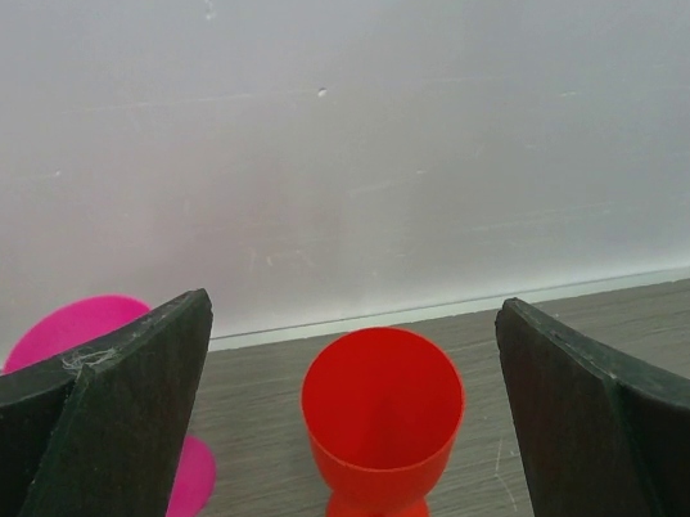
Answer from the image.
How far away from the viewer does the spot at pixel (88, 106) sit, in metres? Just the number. 0.333
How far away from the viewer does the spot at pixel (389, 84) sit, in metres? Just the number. 0.359
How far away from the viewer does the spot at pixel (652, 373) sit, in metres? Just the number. 0.089
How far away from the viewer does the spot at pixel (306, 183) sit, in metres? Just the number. 0.402
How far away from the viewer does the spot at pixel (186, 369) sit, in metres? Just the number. 0.131
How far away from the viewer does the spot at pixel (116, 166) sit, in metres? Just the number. 0.365
